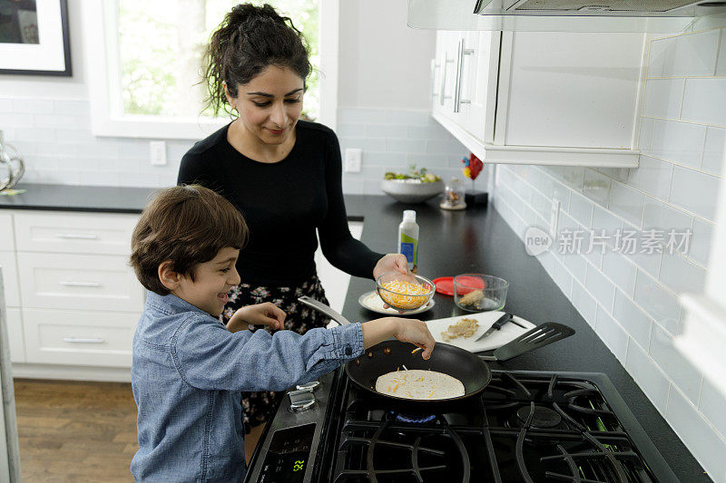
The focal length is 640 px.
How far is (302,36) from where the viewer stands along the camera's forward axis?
1767 millimetres

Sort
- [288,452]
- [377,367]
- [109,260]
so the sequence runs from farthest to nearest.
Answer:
[109,260]
[377,367]
[288,452]

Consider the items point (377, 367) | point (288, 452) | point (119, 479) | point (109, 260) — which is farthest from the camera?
point (109, 260)

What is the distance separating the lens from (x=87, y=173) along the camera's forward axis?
3531mm

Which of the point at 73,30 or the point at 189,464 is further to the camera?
the point at 73,30

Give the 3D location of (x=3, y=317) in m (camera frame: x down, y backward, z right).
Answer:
(0.23, -1.89, -1.06)

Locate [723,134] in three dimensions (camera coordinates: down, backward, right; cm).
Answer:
(-17, -104, 58)

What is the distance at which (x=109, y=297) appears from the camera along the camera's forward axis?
316 centimetres

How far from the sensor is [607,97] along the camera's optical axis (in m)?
1.45

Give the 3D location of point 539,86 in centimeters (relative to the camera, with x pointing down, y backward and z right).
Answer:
(-36, -150, 41)

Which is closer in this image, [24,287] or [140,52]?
[24,287]

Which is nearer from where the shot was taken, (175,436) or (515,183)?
(175,436)

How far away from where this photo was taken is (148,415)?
1.20 m

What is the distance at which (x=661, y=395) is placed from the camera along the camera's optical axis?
4.14 feet

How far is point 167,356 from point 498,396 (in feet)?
2.05

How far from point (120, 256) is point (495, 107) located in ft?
7.24

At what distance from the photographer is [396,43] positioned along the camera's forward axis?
11.0ft

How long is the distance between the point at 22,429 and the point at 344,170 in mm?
1977

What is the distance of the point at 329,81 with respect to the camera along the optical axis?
3.36m

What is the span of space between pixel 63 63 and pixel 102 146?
1.51 ft

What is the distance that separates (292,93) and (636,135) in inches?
32.3

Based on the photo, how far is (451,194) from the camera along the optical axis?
3225 millimetres

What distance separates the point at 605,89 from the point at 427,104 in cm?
201
